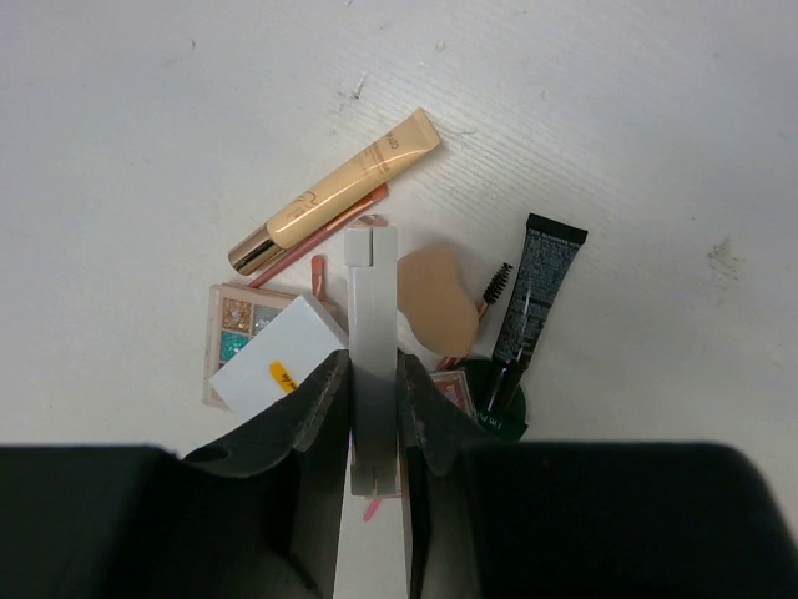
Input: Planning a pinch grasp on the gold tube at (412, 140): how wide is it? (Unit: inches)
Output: 0.7 in
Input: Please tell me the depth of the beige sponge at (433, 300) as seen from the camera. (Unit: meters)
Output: 0.232 m
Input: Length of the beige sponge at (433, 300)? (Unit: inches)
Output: 2.1 in
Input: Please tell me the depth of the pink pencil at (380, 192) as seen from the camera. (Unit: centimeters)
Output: 24.8 cm
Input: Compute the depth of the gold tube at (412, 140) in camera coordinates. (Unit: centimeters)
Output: 23.1 cm
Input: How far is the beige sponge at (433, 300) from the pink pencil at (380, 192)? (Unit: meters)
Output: 0.062 m
